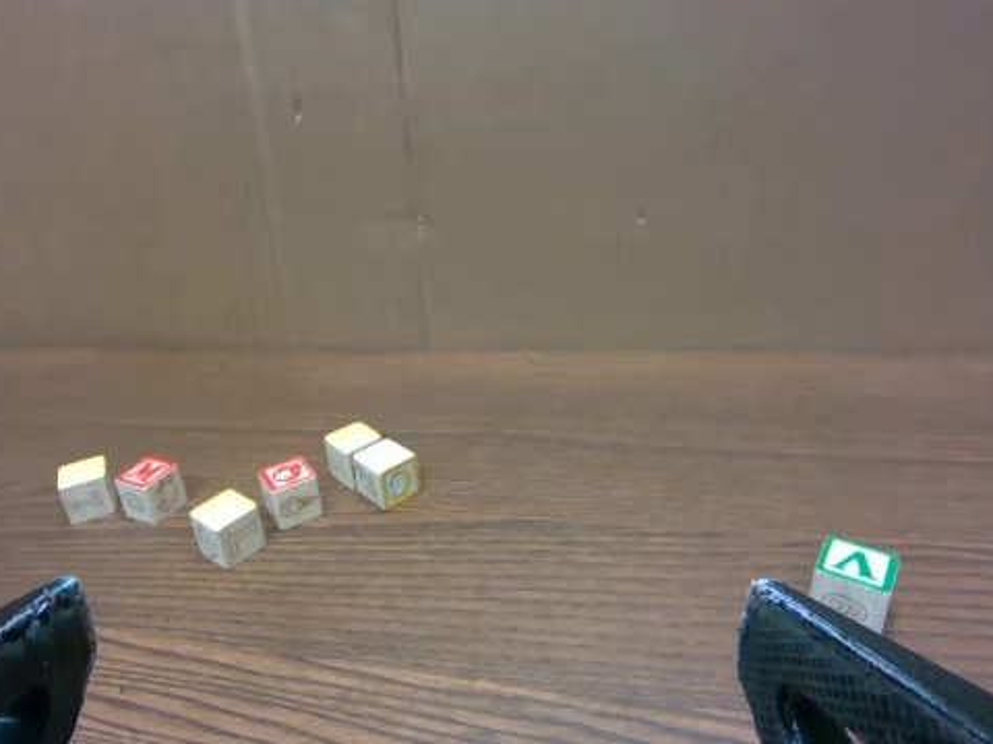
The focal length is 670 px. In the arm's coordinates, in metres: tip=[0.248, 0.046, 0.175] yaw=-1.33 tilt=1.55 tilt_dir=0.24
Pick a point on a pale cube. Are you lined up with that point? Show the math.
Pale cube: at (383, 463)
Where the gripper would land if lowered vertically: below the image
Error right in the image ≈ -0.035 m
Error up in the image ≈ 0.289 m
Image right, in the arm's axes = (cos(yaw), sin(yaw)) = (cos(-1.33), sin(-1.33)) = (0.238, -0.971)
Image up, in the arm's axes = (-sin(yaw), cos(yaw)) = (0.971, 0.238)
Move = error right × image right + error up × image up = -0.035 × (0.238, -0.971) + 0.289 × (0.971, 0.238) = (0.272, 0.103) m
Goal = tip + move = (0.248, 0.046) + (0.272, 0.103) = (0.520, 0.149) m
Distance to move = √(0.272² + 0.103²) = 0.291 m
Lined up (within 0.02 m)? 0.291 ≥ 0.02, so no
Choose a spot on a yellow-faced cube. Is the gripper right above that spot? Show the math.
Yellow-faced cube: at (83, 482)
Where the gripper would land if lowered vertically: below the image
Error right in the image ≈ -0.236 m
Error up in the image ≈ 0.296 m
Image right, in the arm's axes = (cos(yaw), sin(yaw)) = (cos(-1.33), sin(-1.33)) = (0.238, -0.971)
Image up, in the arm's axes = (-sin(yaw), cos(yaw)) = (0.971, 0.238)
Move = error right × image right + error up × image up = -0.236 × (0.238, -0.971) + 0.296 × (0.971, 0.238) = (0.231, 0.300) m
Goal = tip + move = (0.248, 0.046) + (0.231, 0.300) = (0.479, 0.346) m
Distance to move = √(0.231² + 0.300²) = 0.379 m
Lined up (within 0.02 m)? 0.379 ≥ 0.02, so no
